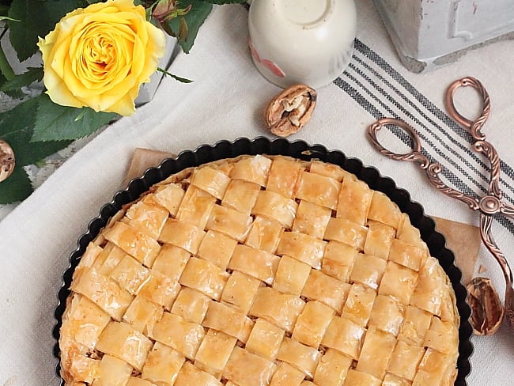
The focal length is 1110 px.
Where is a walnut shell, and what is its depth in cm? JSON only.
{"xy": [484, 306], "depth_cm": 71.2}
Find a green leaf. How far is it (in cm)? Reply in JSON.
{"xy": [66, 121], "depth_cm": 65.6}
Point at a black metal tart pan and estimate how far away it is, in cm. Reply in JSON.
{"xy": [296, 153], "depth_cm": 72.9}
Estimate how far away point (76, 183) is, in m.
0.760
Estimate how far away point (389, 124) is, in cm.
76.3
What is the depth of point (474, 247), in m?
0.727
